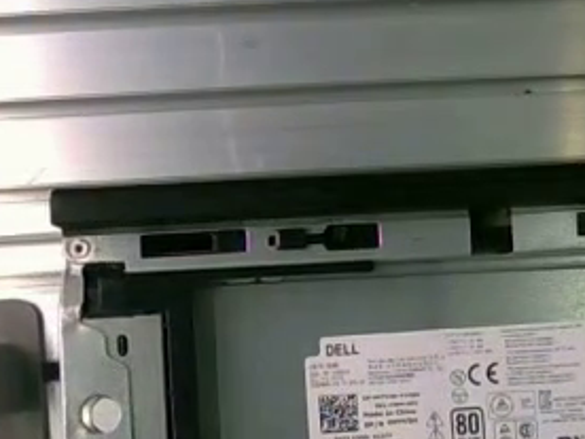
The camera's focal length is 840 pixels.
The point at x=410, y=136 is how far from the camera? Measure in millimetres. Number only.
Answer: 391
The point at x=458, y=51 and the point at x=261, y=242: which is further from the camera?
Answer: point at x=458, y=51
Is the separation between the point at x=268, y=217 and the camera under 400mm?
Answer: yep
